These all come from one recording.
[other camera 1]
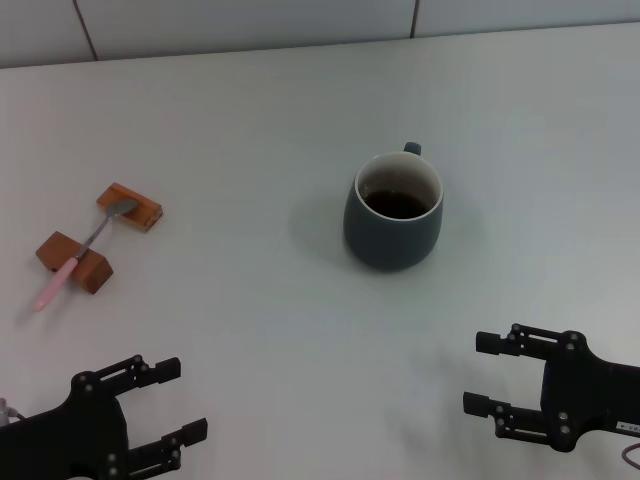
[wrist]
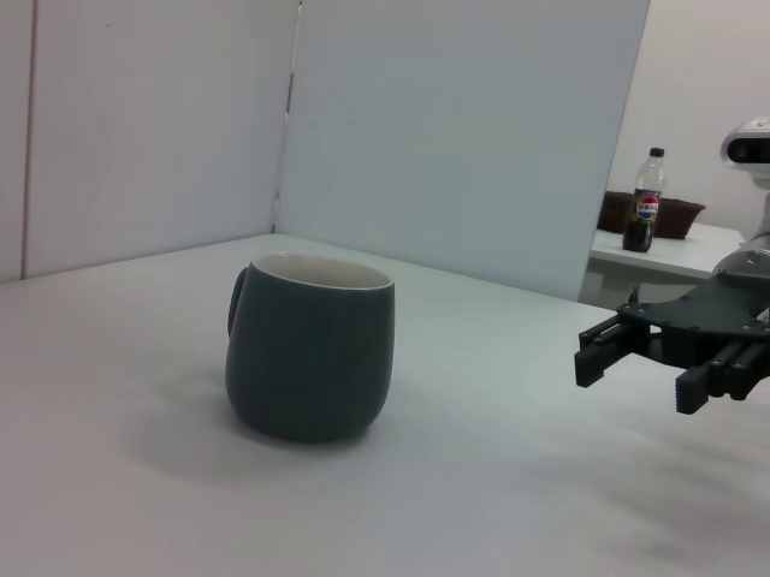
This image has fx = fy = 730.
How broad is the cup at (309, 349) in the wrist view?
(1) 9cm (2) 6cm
1
